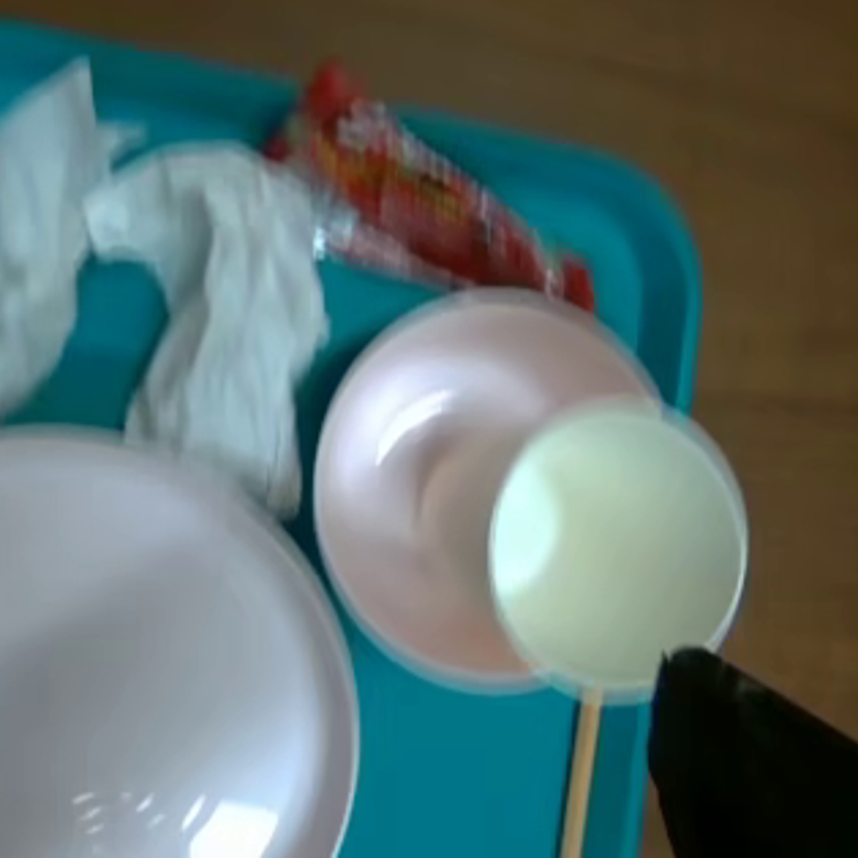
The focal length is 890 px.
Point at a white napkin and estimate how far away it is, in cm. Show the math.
Pixel: (205, 213)
Edge pixels: (194, 144), (226, 472)
Apparent span = √((226 - 194)² + (472 - 144)²) = 330 px
Actual span ≈ 10.2 cm
Distance from the camera = focal length × actual span / apparent span = 890 × 10.2 / 330 = 27.5 cm
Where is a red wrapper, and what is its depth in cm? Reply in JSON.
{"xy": [423, 227], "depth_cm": 30.0}
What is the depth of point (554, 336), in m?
0.29
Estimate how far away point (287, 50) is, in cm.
32.7
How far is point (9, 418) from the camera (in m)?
0.30
